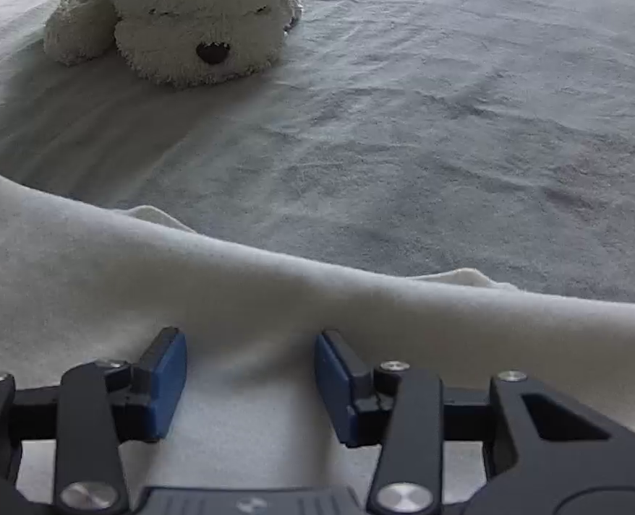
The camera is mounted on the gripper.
the point at (141, 53) depth: 12.7 inches
more distant: the point at (41, 131) or the point at (379, 35): the point at (379, 35)
estimated 3D distance, the point at (141, 53) to the point at (41, 131): 3.3 inches
the point at (541, 19) depth estimate: 16.3 inches
the point at (581, 150) camera range: 10.6 inches
depth reading for the point at (199, 176): 10.2 inches
camera-to-point at (204, 310) distance: 6.5 inches
